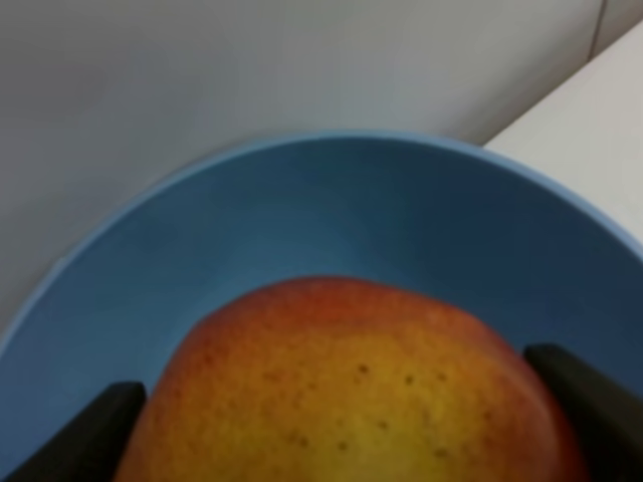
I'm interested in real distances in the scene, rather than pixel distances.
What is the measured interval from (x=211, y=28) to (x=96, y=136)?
4.0 centimetres

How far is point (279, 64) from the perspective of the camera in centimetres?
17.9

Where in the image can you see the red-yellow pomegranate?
(352,392)

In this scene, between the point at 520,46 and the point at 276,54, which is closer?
the point at 276,54

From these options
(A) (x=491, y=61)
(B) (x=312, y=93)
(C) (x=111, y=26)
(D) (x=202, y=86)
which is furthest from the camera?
(A) (x=491, y=61)

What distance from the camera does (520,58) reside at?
25.7cm

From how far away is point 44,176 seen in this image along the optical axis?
155 mm

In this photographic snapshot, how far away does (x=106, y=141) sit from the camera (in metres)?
0.159

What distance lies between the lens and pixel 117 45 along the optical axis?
0.143 meters

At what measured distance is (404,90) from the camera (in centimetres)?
22.3

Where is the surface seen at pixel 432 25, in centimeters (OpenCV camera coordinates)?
(3.8, -7.1, 20.8)

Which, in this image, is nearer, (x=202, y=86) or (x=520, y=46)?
(x=202, y=86)

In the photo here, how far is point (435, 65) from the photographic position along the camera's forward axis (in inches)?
8.83

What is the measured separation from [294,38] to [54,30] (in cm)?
6.7

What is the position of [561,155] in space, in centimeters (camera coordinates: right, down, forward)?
(9.9, -3.4, 25.4)

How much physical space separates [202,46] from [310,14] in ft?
0.115

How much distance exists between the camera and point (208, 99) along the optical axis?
169 mm

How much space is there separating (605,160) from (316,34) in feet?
0.452
